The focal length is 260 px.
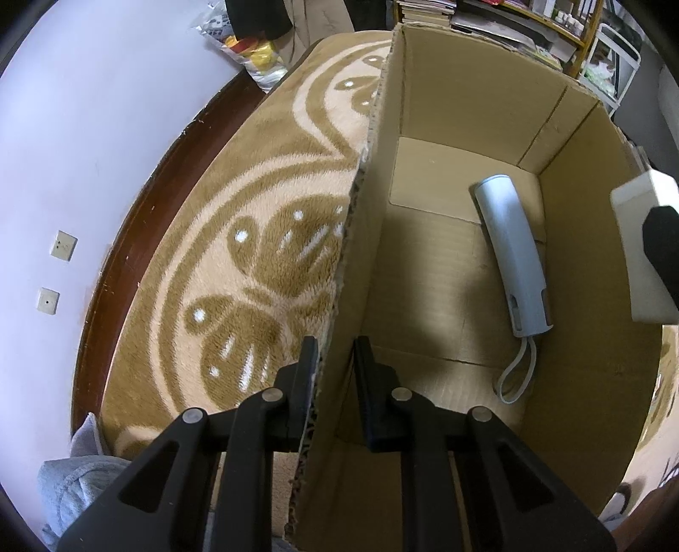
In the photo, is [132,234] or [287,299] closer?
[287,299]

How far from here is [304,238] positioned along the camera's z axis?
20.2cm

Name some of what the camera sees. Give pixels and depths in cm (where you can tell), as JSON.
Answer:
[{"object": "grey handset", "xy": [510, 255], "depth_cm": 14.1}, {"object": "cardboard box", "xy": [589, 263]}]

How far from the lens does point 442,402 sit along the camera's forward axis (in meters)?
0.147

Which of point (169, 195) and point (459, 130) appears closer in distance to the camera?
point (459, 130)

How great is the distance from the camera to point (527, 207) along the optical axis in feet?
0.542

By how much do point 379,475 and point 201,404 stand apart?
151 millimetres

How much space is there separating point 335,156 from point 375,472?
0.257 meters

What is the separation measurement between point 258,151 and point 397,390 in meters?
0.251

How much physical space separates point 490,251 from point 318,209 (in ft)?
0.450

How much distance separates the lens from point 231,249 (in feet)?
0.692

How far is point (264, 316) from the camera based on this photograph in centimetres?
19.2

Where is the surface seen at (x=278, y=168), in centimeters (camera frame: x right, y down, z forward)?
(-5.4, -10.2, 22.6)

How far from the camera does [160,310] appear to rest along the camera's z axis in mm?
209

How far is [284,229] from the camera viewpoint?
0.208 metres

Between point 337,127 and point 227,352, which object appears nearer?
point 227,352

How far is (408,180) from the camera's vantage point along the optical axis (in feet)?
0.602

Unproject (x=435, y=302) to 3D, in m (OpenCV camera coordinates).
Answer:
(0.065, 0.016, 0.163)
